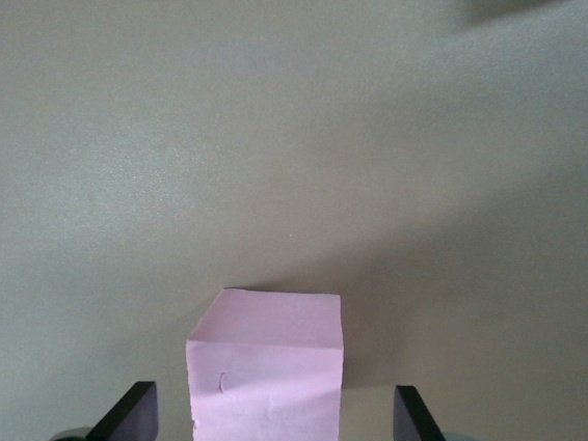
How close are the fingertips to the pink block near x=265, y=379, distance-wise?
I estimate 0.5 inches.
